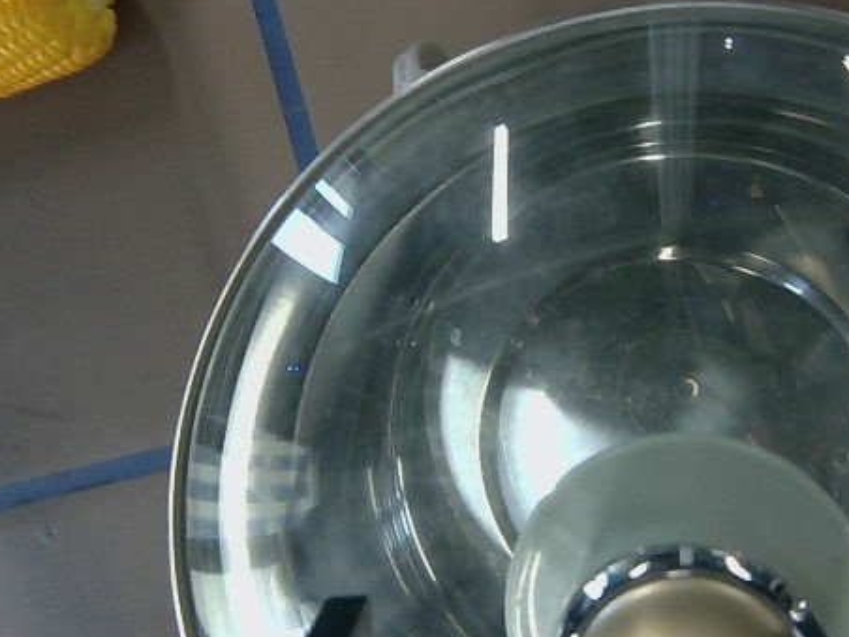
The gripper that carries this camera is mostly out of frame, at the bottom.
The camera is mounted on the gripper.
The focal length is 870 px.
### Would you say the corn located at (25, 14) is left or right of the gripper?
left

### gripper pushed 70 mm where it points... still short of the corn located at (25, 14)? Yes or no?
yes

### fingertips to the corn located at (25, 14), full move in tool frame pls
left by 198 mm, up by 144 mm, forward by 162 mm

